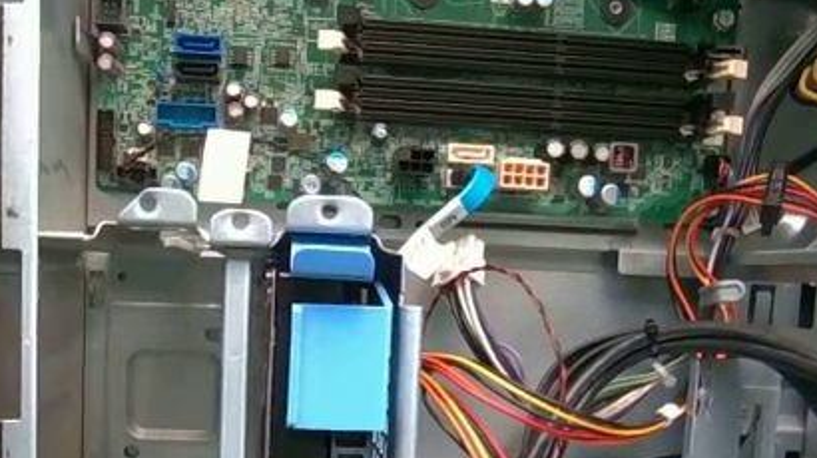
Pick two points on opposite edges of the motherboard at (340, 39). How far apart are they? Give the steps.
Real size ≈ 24.3 cm
Edges: (92, 39), (732, 39)
Size in the image = 732 − 92 = 640 px
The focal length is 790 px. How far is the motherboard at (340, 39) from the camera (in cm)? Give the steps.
Depth = focal length × real size ÷ size in the image = 790 × 24.3 ÷ 640 = 30.0 cm
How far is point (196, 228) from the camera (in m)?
0.158
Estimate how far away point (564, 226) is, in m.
0.317
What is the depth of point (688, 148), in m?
0.309
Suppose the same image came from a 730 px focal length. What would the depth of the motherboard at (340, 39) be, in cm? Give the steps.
Depth = focal length × real size ÷ size in the image = 730 × 24.3 ÷ 640 = 27.7 cm
